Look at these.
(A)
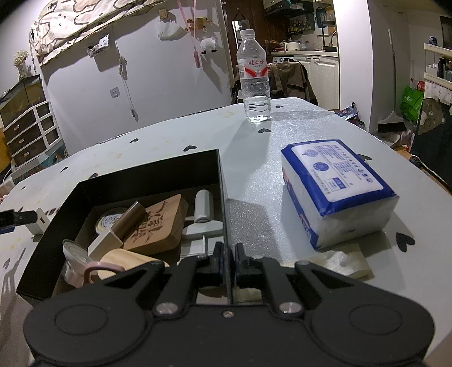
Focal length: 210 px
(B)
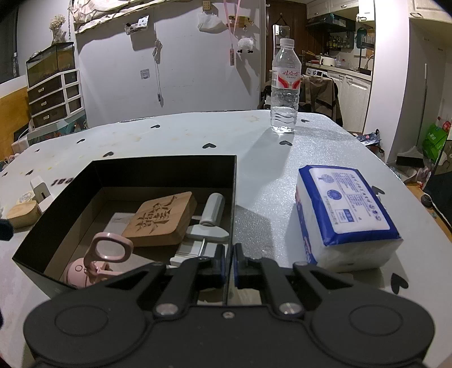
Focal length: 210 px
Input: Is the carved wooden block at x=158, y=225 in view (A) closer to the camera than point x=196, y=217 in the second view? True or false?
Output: True
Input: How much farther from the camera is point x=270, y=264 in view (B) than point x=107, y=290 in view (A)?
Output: 0.026 m
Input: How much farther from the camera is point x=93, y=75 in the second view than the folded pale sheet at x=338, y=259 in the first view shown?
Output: 0.772 m
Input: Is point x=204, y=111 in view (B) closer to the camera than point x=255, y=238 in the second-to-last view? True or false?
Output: False
